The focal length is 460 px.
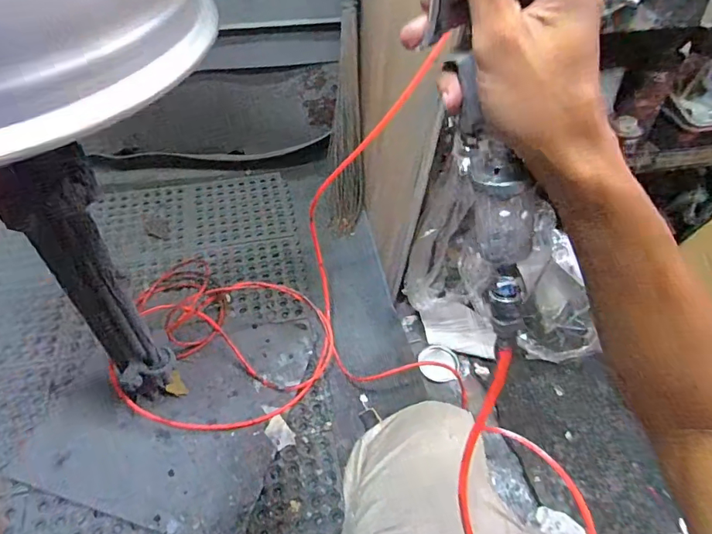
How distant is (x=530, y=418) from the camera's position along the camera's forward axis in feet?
3.330

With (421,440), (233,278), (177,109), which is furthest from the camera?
(177,109)

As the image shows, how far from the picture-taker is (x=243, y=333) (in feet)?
3.594

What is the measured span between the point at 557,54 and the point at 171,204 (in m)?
1.338

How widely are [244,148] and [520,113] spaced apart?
4.291ft

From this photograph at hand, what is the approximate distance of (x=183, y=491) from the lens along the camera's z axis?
0.863m

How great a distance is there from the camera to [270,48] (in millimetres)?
1268

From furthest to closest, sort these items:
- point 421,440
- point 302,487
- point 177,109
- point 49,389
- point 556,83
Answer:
point 177,109
point 49,389
point 302,487
point 421,440
point 556,83

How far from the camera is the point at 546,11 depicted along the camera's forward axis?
231 mm

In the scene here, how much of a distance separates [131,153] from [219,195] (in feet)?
0.955

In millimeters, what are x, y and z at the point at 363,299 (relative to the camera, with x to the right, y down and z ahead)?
(17, 81, 1163)

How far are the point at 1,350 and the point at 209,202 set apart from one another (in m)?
0.646

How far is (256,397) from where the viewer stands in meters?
0.987

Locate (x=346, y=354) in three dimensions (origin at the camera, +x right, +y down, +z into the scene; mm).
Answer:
(-24, 209, 1092)

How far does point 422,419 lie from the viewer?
26.18 inches

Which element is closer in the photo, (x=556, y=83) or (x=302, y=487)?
(x=556, y=83)

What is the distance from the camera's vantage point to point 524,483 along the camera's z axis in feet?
2.998

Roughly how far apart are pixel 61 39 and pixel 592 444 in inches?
42.68

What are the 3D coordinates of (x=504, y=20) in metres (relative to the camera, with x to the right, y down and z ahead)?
(0.071, -0.119, 0.227)

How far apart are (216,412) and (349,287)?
0.439 metres

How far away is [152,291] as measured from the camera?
116.8 cm

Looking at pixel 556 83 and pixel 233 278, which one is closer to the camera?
pixel 556 83
